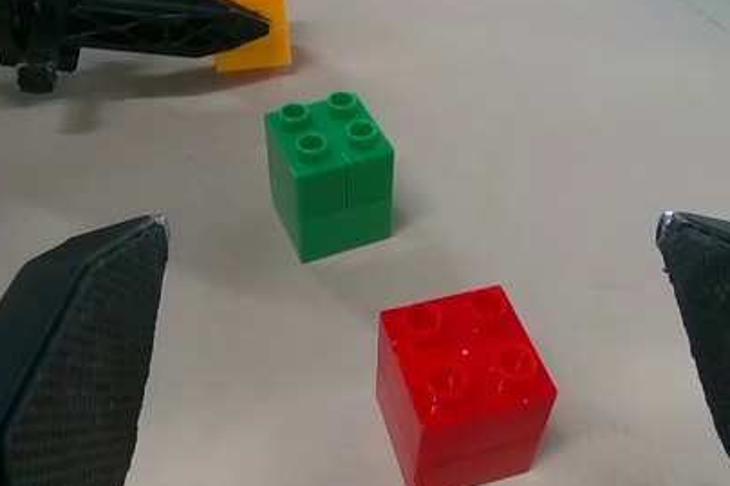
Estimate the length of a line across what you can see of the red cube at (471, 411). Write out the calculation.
Real size: about 4.4 cm
Edges: (440, 299), (491, 480)
Size in the image = sqrt((491 - 440)^2 + (480 - 299)^2) = 188 px
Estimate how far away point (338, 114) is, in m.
0.207
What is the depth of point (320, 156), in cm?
19.4
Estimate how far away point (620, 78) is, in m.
0.291
